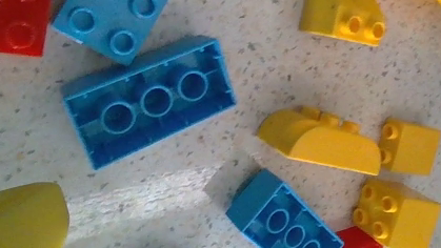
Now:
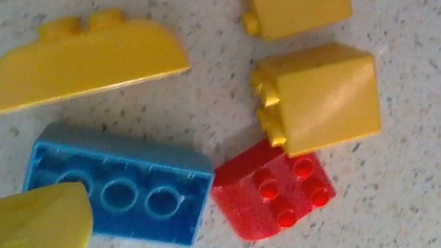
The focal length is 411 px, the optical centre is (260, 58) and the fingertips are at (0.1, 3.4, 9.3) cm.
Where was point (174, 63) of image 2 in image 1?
[372, 168]
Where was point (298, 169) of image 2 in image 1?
out of view
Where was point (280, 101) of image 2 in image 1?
[396, 212]
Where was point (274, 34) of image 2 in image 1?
[397, 168]
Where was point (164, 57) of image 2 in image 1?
[372, 163]
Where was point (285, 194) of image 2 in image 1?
out of view
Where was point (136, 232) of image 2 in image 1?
out of view
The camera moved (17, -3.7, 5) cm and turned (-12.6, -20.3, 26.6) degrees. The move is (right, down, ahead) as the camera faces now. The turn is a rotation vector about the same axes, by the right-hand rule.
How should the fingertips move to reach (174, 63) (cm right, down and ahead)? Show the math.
Match in image 1: (372, 168)
Lens distortion: small
Without the rotation = (372, 168) rotated by (12.6, 20.3, -26.6) degrees = (569, -20)
Shift in x = 569 − 174 = 395 px
Pixels from centre = 569 − 260 = 309 px
Depth = (focal length × move right − pixels from centre × move ahead) ÷ shift = (411 × 17 − 309 × 5) ÷ 395 = (6987 − 1545) ÷ 395 = 5442 ÷ 395 = 13.8 cm
Right of the camera = (x − centre x) × depth ÷ focal length = (174 − 260) × 13.8 ÷ 411 = -2.9 cm
Down from the camera = (y − centre y) × depth ÷ focal length = (63 − 58) × 13.8 ÷ 411 = 0.2 cm
From the fingertips = (right, down, depth) − fingertips = (-2.9, 0.2, 13.8) − (0.1, 3.4, 9.3) = (-3.0, -3.2, 4.5) cm
Between the fingers? no
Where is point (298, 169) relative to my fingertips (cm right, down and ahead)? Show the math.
Match in image 1: out of view, so can't triangulate
Depth by eye ≈ 16.3 cm
Right of the camera = (x − centre x) × depth ÷ focal length = (298 − 260) × 16.3 ÷ 411 = 1.5 cm
Down from the camera = (y − centre y) × depth ÷ focal length = (169 − 58) × 16.3 ÷ 411 = 4.4 cm
From the fingertips = (right, down, depth) − fingertips = (1.5, 4.4, 16.3) − (0.1, 3.4, 9.3) = (1.4, 1.0, 7.0) cm
Between the fingers? no
